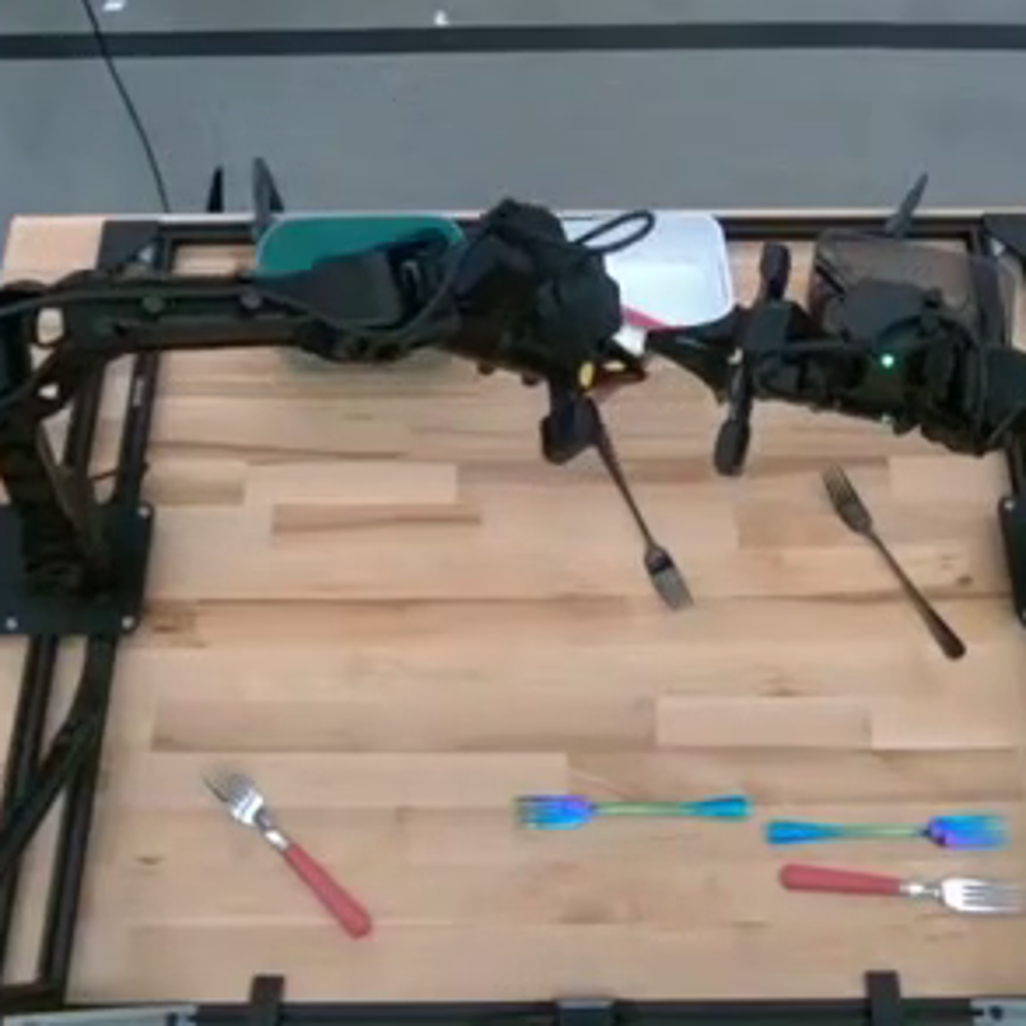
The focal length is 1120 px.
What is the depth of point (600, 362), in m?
0.869
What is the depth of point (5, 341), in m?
0.701
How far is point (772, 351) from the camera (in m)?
0.796
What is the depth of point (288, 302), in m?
0.742
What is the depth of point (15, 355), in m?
0.703
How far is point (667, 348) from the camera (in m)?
0.891
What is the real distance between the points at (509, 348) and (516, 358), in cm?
1.3
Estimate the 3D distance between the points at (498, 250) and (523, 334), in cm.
9.1
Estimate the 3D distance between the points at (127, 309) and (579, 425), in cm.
32.1
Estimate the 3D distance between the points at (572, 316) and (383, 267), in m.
0.142
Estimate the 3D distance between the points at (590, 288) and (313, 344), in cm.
20.4
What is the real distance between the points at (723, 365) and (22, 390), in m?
0.485
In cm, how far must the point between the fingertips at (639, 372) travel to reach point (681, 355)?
6.0
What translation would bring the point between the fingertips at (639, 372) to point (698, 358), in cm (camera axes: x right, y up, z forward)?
4.3, 1.0, -5.9
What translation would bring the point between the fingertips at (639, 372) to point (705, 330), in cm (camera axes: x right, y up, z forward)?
4.9, 3.2, -5.3
